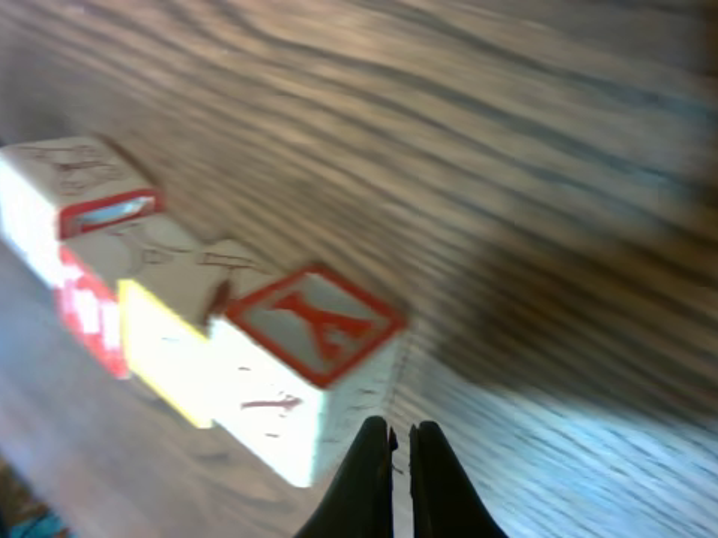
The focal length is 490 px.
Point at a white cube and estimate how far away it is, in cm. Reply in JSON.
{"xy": [108, 254], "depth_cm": 12.4}
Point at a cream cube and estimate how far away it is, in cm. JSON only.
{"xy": [65, 189], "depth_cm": 12.7}
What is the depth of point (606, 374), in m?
0.087
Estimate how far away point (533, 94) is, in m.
0.077
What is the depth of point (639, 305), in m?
0.080
